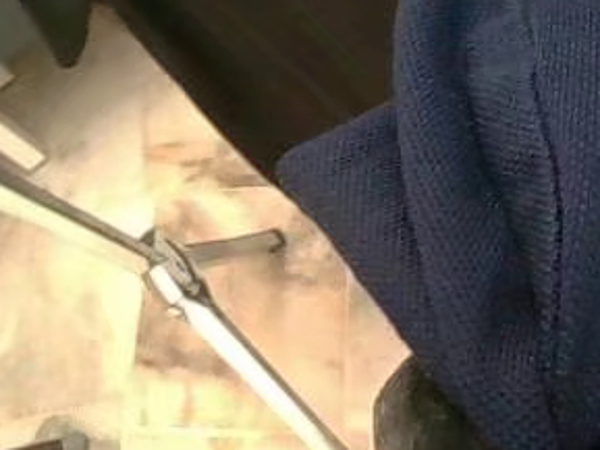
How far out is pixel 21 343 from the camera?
51.32 inches

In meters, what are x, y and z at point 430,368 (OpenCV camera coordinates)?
(0.011, 0.012, 0.072)

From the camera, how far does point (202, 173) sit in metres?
1.304

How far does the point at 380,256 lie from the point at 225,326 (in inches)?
27.74

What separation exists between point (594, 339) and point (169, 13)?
0.584 meters

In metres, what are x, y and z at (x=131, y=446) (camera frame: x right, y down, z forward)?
(-0.208, 0.281, 1.100)

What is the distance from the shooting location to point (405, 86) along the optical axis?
0.261 ft

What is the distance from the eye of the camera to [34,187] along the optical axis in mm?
632

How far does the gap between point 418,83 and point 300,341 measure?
3.231 feet

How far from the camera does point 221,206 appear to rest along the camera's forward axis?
125.1cm

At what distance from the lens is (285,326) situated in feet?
3.522

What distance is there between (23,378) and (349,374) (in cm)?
52.1

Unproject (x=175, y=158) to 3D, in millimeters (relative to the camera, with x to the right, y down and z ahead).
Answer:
(-181, -98, 1349)

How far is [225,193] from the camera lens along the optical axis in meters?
1.260

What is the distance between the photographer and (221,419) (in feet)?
3.444

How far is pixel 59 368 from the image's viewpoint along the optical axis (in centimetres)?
124.0
